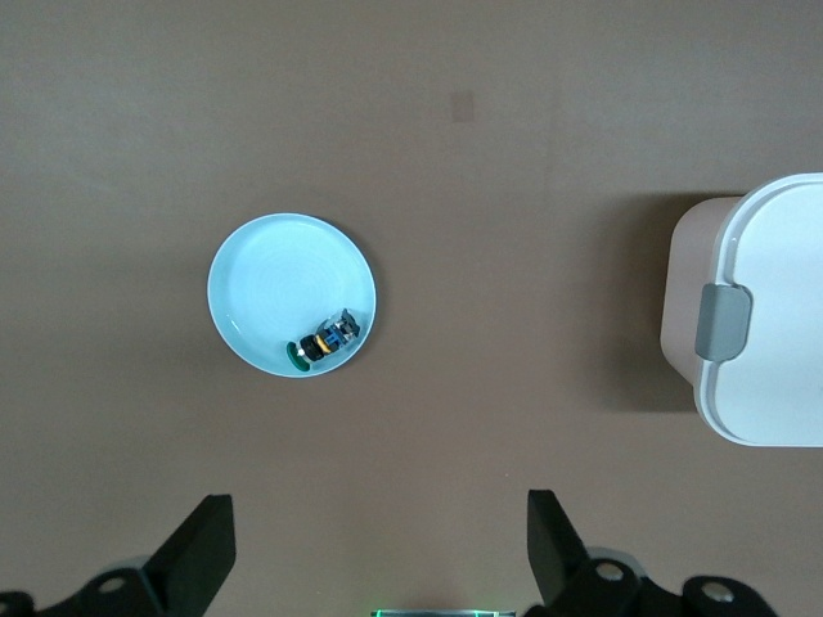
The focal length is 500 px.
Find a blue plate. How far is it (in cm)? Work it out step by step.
Location: (287, 270)
Edge pixels: (231, 235), (351, 355)
Apparent span = sqrt((351 - 231)^2 + (355 - 235)^2) = 170 px
True span ≈ 18.4 cm
Depth = focal length * true span / apparent span = 500 * 18.4 / 170 = 54.1 cm
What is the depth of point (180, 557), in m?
0.12
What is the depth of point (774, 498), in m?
0.63
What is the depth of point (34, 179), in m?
0.53
